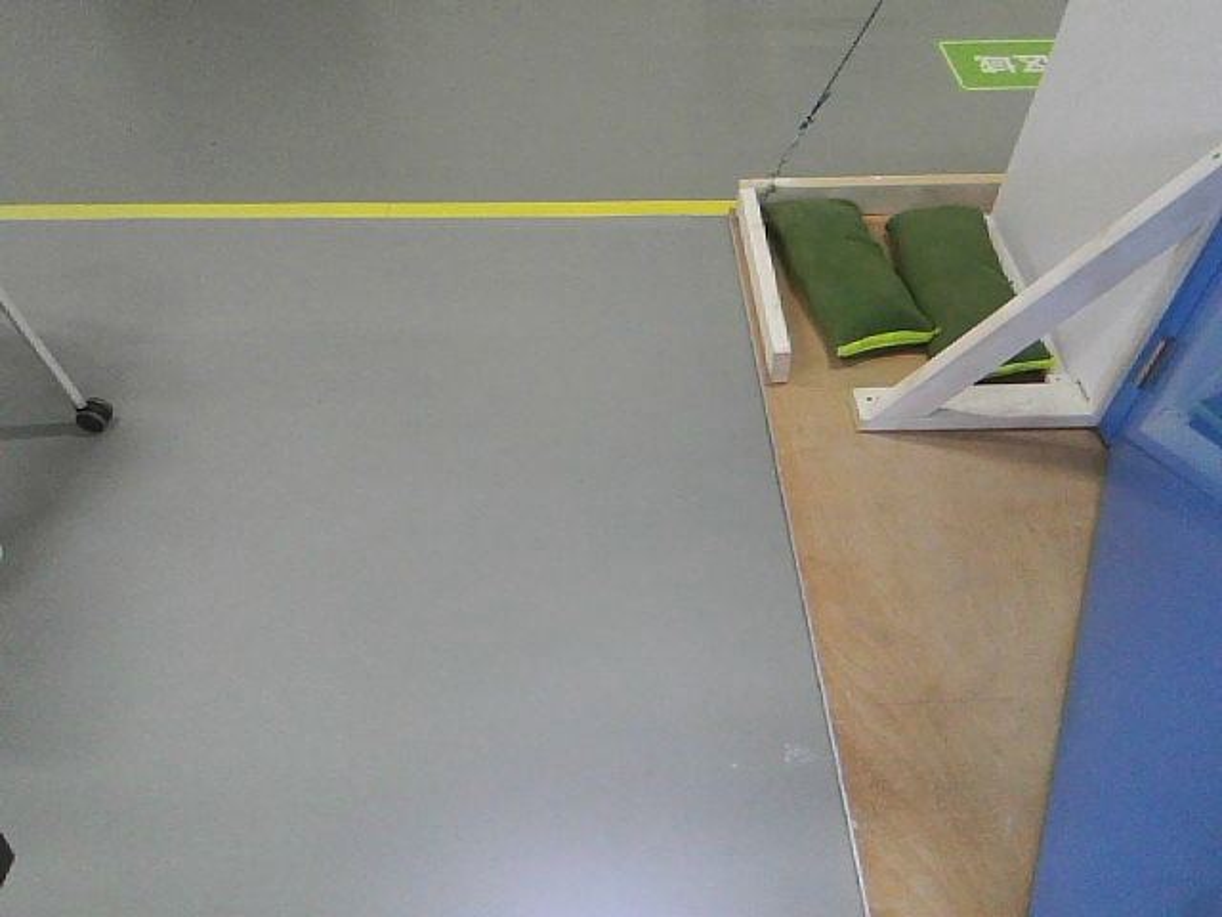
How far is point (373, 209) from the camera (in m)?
2.122
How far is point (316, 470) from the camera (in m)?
1.665
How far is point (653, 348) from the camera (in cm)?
183.9
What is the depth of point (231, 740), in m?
1.346
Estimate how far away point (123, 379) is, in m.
1.798
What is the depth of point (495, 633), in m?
1.450
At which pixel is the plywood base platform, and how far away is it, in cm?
(944, 575), 149.2 cm
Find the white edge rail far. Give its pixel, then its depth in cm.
(976, 190), 205.1 cm
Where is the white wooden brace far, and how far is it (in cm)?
(955, 402), 166.6 cm
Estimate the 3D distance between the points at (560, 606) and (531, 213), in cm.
103.5
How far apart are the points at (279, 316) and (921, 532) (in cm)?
135.2
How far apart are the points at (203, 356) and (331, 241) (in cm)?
40.2
